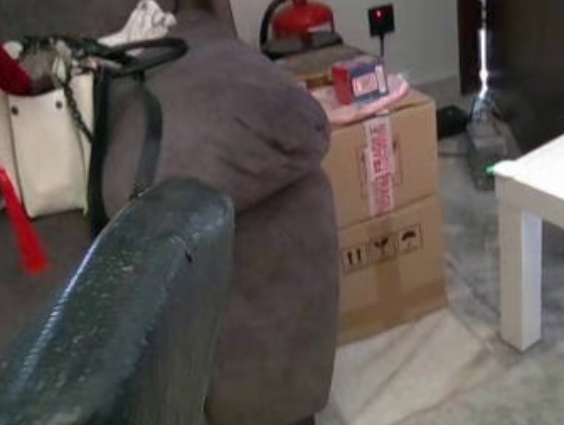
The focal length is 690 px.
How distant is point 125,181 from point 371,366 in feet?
1.952

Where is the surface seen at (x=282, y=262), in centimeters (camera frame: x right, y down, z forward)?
(0.1, 6.4, 88.9)

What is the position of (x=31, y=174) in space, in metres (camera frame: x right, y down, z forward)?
(-0.310, -0.049, 0.889)

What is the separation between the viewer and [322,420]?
112.5 cm

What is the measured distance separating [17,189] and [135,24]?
0.373 m

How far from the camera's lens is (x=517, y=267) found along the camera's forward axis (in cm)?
106.1

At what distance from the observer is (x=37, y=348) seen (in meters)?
0.065

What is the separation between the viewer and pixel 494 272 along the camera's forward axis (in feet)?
4.412

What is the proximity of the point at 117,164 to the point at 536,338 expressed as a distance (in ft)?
2.495

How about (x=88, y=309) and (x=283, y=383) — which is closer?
(x=88, y=309)

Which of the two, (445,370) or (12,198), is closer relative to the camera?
(12,198)

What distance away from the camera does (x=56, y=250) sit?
86.4 cm

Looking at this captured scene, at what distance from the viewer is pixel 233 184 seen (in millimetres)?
785

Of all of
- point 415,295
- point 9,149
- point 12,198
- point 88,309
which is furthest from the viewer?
point 415,295

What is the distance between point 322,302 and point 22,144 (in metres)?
0.430

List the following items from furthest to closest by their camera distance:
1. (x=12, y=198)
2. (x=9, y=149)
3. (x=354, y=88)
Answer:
(x=354, y=88), (x=9, y=149), (x=12, y=198)

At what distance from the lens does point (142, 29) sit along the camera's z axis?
44.13 inches

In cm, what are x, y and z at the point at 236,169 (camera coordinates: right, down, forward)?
(-5.0, -4.9, 78.4)

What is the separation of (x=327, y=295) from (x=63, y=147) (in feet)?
1.284

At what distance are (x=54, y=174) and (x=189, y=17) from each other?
43.6 cm

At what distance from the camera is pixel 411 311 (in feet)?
4.126

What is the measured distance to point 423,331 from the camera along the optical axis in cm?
124.8

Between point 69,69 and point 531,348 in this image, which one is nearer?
point 69,69
